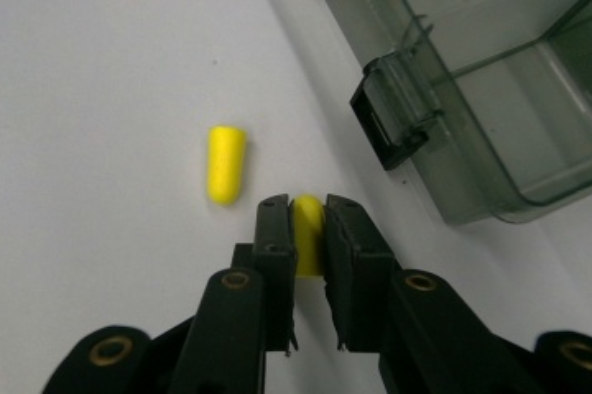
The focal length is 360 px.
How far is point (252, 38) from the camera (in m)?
0.133
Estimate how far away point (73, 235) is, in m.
0.121
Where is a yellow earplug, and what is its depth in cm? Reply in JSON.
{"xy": [306, 235], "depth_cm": 8.8}
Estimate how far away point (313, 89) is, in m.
0.127
